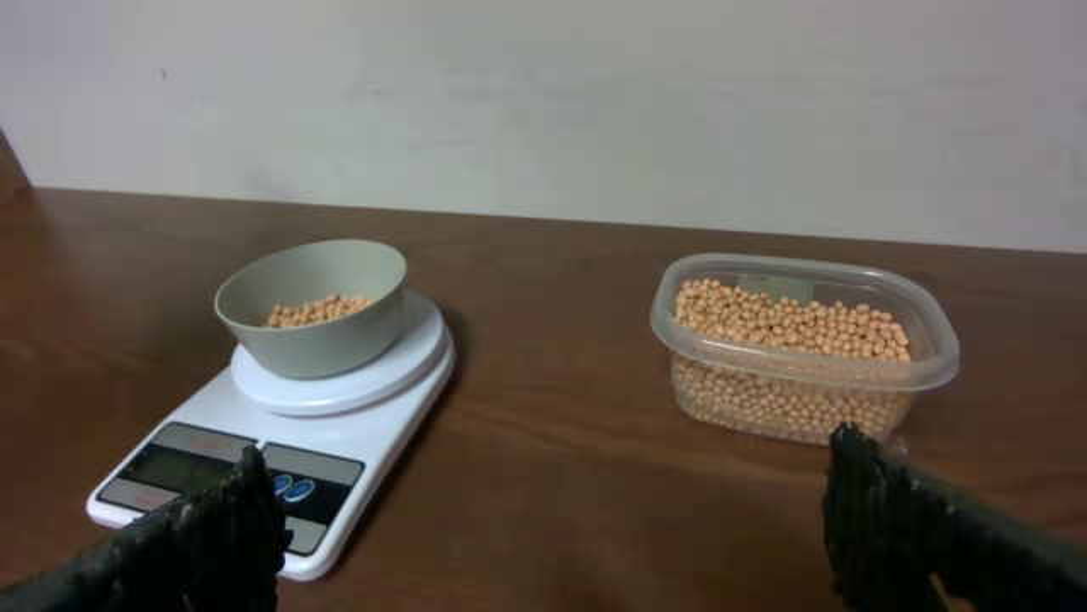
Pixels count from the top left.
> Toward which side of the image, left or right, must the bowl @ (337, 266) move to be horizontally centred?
right
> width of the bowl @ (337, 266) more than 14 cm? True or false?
False
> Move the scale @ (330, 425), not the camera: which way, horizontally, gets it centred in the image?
right
